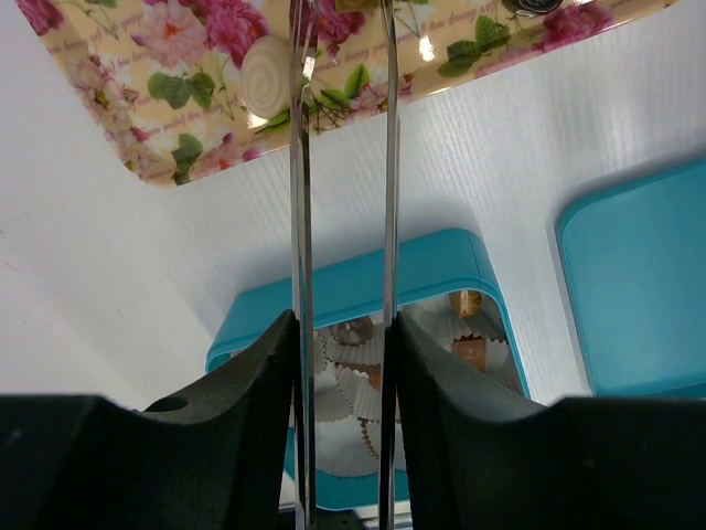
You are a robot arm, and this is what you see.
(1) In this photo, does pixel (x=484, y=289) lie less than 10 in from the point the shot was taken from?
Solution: Yes.
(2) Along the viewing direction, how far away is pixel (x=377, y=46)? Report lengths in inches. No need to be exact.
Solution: ~8 in.
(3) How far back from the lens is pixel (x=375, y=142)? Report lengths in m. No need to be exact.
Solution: ~0.24 m.
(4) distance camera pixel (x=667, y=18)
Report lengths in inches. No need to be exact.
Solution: ~8 in.
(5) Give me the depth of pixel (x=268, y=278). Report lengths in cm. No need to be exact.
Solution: ~30 cm.
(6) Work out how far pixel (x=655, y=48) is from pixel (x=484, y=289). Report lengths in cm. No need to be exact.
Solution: ~14 cm.
